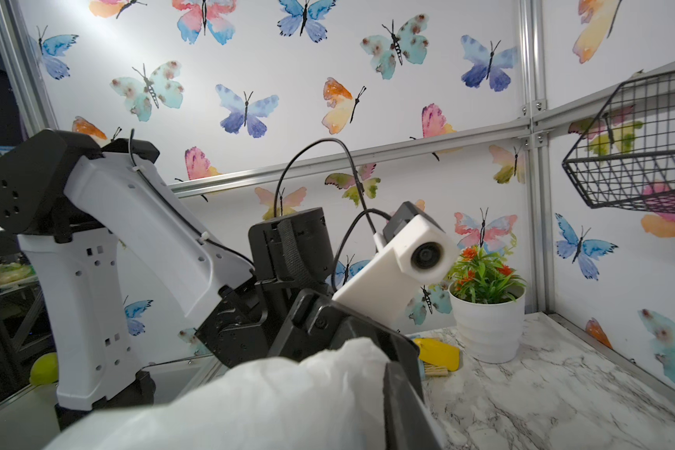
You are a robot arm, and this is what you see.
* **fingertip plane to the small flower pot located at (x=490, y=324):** 10.3 in
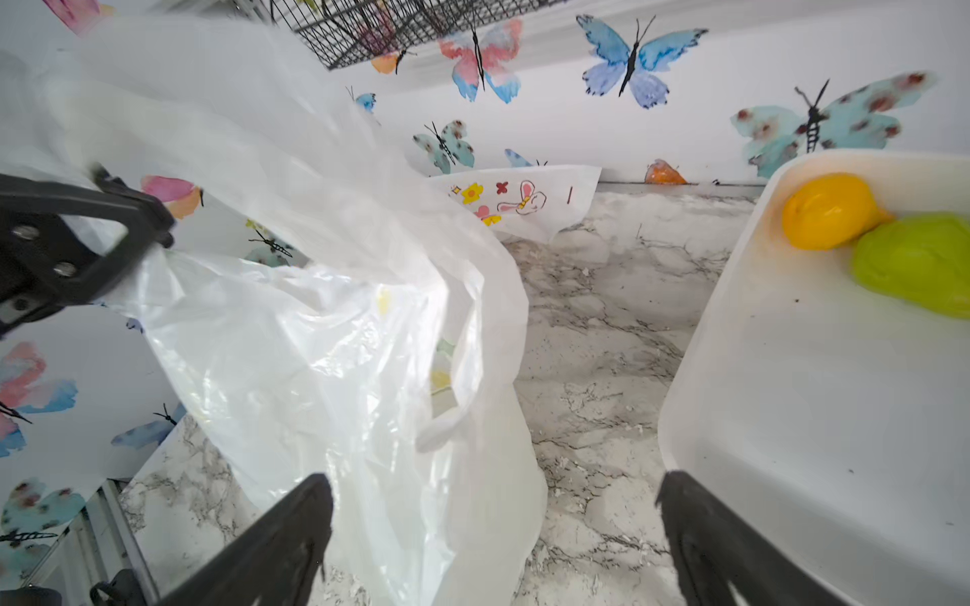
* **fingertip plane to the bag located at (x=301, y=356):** 3.4 in
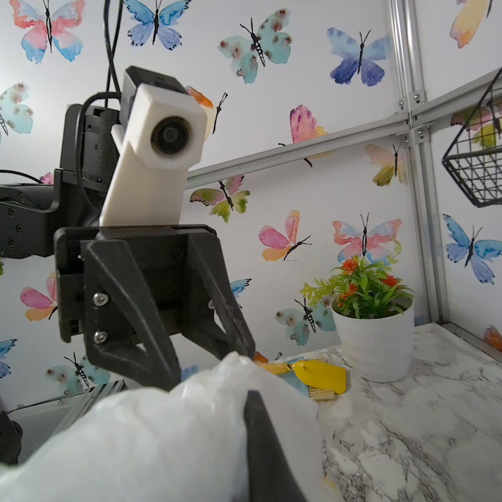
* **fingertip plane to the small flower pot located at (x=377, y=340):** 10.5 in
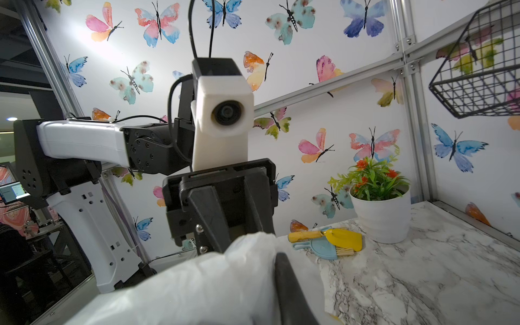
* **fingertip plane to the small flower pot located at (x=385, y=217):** 9.7 in
